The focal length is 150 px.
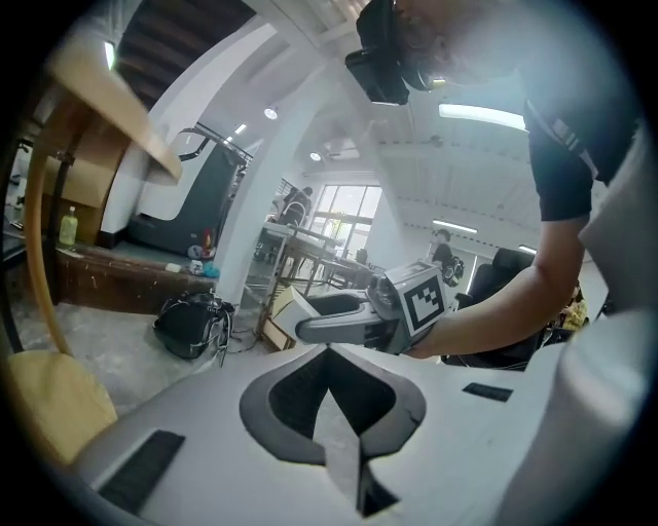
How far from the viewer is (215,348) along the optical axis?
64.1 centimetres

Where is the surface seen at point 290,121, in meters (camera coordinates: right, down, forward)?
(-0.313, -1.132, 0.967)

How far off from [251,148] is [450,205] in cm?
735.4

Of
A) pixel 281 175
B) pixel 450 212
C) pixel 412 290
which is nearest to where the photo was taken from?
pixel 412 290

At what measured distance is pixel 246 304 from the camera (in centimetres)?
134.7

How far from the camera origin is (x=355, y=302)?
0.766ft

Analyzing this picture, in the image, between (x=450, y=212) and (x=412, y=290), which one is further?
(x=450, y=212)

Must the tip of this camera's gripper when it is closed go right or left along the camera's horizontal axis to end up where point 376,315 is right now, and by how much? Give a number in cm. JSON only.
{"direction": "right", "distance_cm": 4.8}

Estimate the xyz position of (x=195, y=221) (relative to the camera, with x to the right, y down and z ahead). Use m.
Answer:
(-1.086, -0.341, 1.011)

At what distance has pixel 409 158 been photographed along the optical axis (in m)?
2.315

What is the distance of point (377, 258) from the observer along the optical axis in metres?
5.359

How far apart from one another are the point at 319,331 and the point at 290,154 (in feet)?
4.472

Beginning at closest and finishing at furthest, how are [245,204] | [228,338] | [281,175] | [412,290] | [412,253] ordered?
[412,290] < [228,338] < [245,204] < [281,175] < [412,253]

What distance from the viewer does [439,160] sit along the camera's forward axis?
2.030m

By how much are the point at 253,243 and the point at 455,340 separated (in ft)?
4.006

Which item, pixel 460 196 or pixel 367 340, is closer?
pixel 367 340

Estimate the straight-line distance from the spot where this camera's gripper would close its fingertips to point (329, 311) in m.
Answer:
0.133

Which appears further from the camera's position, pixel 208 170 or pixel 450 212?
pixel 450 212

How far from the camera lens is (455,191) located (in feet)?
8.295

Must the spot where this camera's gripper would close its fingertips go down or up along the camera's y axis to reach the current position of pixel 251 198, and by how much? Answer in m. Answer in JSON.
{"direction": "up", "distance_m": 0.506}

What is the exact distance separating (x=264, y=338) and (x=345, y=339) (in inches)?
40.10

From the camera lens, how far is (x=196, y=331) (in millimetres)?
528

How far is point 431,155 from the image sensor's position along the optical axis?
186.0 centimetres

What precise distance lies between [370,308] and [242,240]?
1.092 m

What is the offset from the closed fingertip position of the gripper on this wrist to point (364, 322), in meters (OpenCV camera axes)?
(0.032, 0.015, 0.060)

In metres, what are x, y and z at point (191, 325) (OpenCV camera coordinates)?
(-0.613, 0.276, 0.530)

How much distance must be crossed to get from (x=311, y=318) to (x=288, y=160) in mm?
1314
